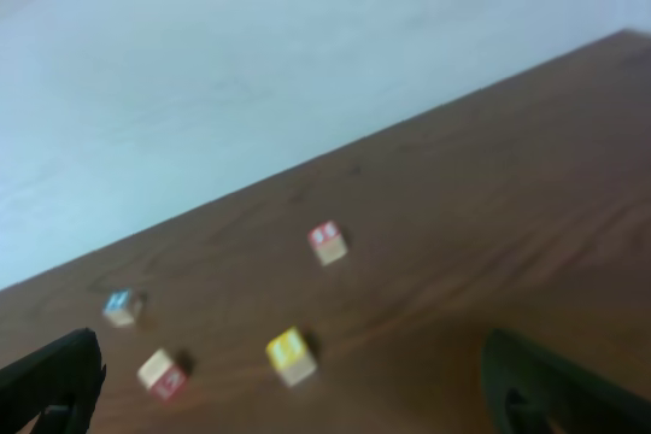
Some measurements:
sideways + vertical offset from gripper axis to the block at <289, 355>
right: 0.1 in and down: 7.2 in
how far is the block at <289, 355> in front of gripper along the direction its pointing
approx. 7.4 in
